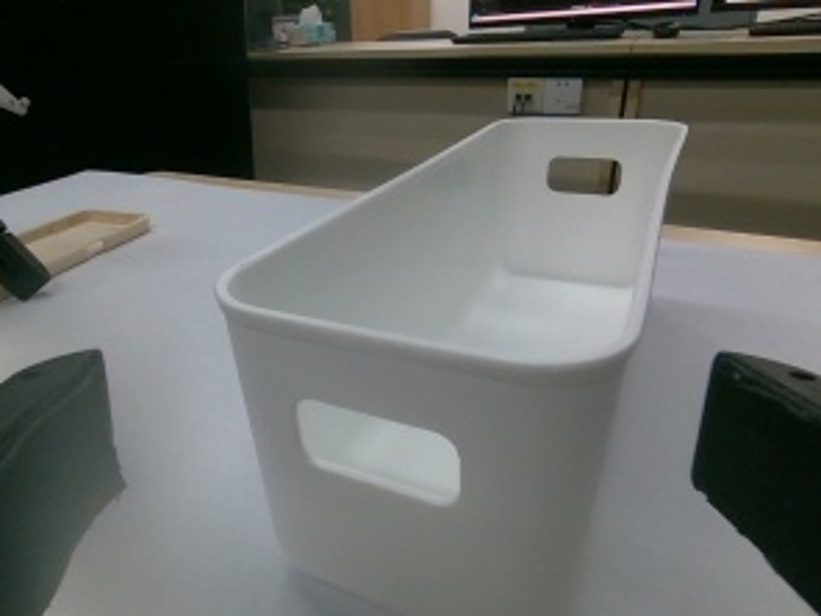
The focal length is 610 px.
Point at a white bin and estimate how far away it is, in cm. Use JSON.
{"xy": [425, 317], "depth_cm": 28.5}
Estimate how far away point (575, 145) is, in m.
0.34
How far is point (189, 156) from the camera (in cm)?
161.5
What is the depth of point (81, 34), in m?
1.51
